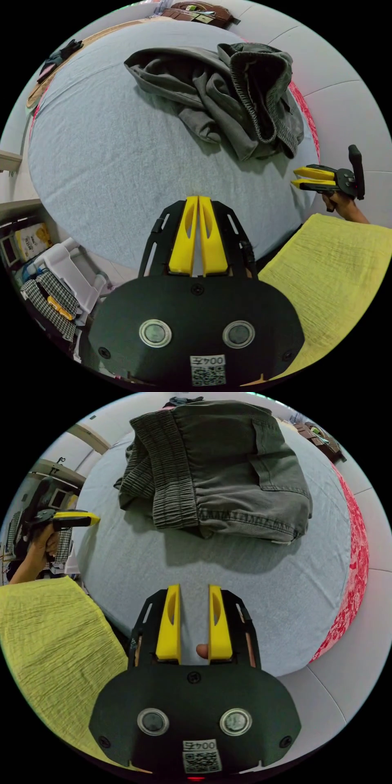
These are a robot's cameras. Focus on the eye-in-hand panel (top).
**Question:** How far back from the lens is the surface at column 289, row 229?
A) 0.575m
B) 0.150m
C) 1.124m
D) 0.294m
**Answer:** D)

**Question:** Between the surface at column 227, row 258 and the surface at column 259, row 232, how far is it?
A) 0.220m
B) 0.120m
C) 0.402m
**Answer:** A)

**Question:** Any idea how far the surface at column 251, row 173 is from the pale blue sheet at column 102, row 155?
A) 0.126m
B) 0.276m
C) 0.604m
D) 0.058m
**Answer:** B)

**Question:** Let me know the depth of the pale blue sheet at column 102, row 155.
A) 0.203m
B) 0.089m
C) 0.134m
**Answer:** C)

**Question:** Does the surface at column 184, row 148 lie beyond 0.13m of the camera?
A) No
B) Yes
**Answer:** B)

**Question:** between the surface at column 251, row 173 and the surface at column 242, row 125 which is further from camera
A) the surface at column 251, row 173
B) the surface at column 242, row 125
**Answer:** A)

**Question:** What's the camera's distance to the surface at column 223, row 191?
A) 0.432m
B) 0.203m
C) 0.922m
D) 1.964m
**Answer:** B)

